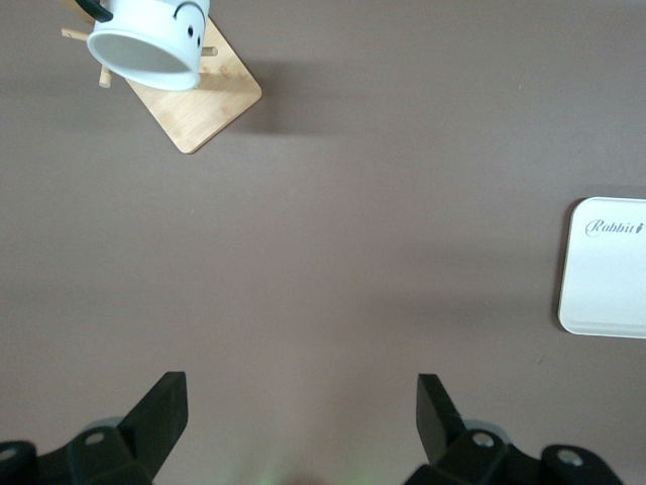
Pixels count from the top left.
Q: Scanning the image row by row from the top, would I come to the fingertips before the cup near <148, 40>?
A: No
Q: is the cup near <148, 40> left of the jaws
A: Yes
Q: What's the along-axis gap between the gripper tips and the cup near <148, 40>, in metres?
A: ~0.179 metres
